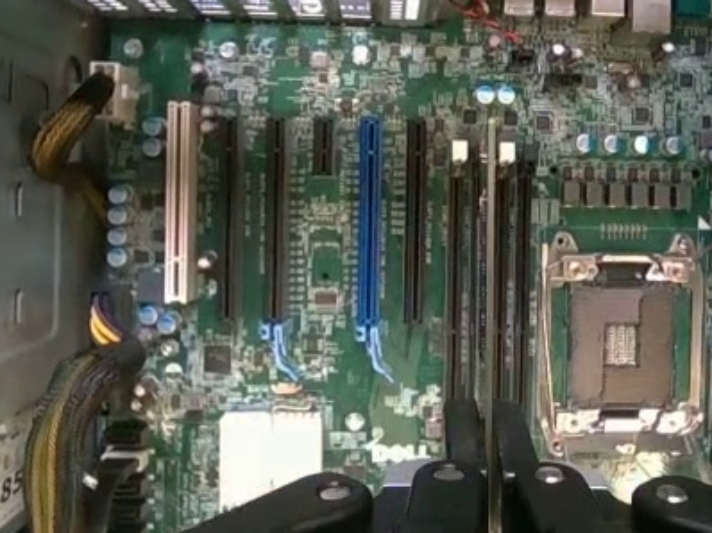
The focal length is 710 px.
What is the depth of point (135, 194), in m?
0.310
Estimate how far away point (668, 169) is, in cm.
32.4
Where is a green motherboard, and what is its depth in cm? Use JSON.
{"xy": [265, 387], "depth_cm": 31.5}
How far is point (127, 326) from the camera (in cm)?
29.9
